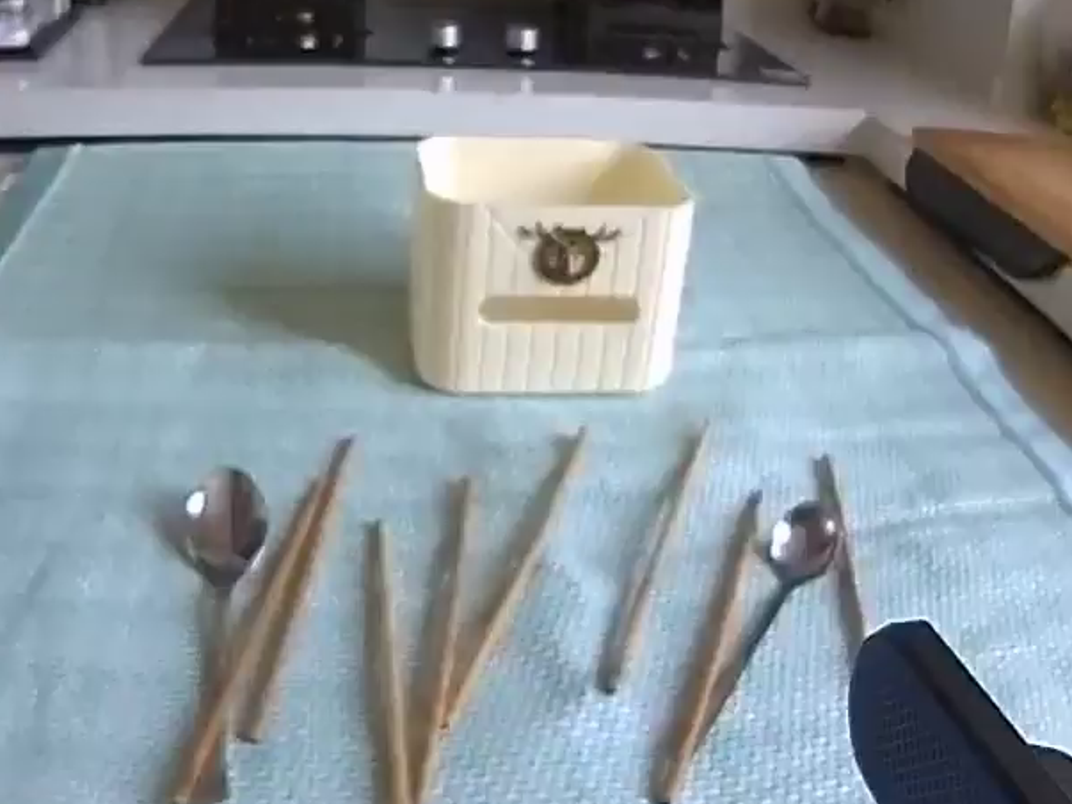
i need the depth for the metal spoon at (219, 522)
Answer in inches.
I'd estimate 20.9 in.

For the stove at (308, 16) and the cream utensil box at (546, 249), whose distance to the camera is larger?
the stove

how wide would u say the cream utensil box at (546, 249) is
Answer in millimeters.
It measures about 164 mm.

